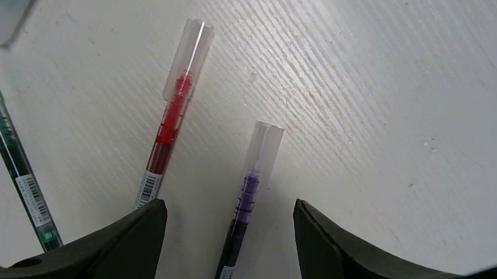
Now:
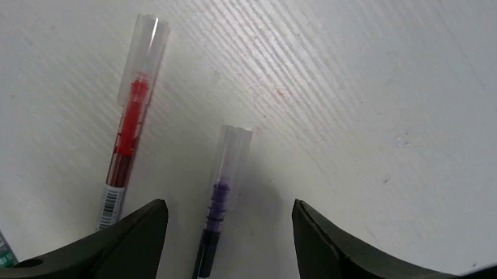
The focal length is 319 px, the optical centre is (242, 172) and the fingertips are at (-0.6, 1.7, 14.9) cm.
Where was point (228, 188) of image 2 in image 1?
[258, 181]
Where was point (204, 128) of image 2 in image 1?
[239, 124]
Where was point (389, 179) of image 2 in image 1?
[415, 183]
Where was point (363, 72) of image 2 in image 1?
[391, 78]
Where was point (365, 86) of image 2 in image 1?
[392, 91]
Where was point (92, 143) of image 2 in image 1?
[136, 132]
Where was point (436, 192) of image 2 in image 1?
[463, 199]
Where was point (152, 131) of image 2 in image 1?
[191, 125]
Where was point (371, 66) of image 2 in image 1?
[399, 73]
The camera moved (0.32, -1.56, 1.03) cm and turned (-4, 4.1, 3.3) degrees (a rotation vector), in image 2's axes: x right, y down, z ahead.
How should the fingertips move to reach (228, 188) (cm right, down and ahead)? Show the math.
Match in image 1: (258, 181)
Lens distortion: small
Without the rotation = (258, 181) rotated by (4, -4.1, -3.3) degrees = (235, 158)
Parallax in y = 158 - 188 = -30 px
Pixels from centre = 158 - 172 = -14 px
Depth = (focal length * move down - pixels from centre * move ahead) / parallax = (319 * (-1.56) - (-14) * 1.03) / (-30) = (-497.64 - (-14.42)) / (-30) = -483.22 / (-30) = 16.1 cm
Right of the camera = (x - centre x) * depth / focal length = (228 - 242) * 16.1 / 319 = -0.7 cm
Down from the camera = (y - centre y) * depth / focal length = (188 - 172) * 16.1 / 319 = 0.8 cm
From the fingertips = (right, down, depth) - fingertips = (-0.7, 0.8, 16.1) - (-0.6, 1.7, 14.9) = (-0.1, -0.9, 1.2) cm
Between the fingers? maybe
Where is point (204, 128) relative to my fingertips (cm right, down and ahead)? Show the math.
Match in image 1: (239, 124)
Lens distortion: small
Without the rotation = (239, 124) rotated by (4, -4.1, -3.3) degrees = (212, 102)
Parallax in y = 102 - 128 = -26 px
Pixels from centre = 102 - 172 = -70 px
Depth = (focal length * move down - pixels from centre * move ahead) / parallax = (319 * (-1.56) - (-70) * 1.03) / (-26) = (-497.64 - (-72.1)) / (-26) = -425.54 / (-26) = 16.4 cm
Right of the camera = (x - centre x) * depth / focal length = (204 - 242) * 16.4 / 319 = -2.0 cm
Down from the camera = (y - centre y) * depth / focal length = (128 - 172) * 16.4 / 319 = -2.3 cm
From the fingertips = (right, down, depth) - fingertips = (-2.0, -2.3, 16.4) - (-0.6, 1.7, 14.9) = (-1.4, -4.0, 1.5) cm
Between the fingers? no
